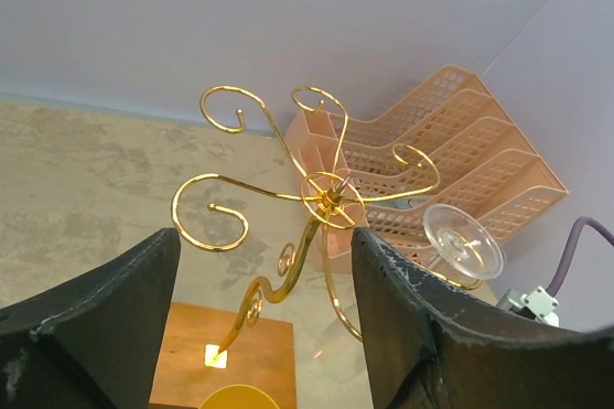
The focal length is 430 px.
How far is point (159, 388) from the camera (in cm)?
46.6
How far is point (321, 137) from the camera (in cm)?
81.7
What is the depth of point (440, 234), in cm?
32.0
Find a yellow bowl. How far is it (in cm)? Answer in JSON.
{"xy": [235, 404], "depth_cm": 36.4}
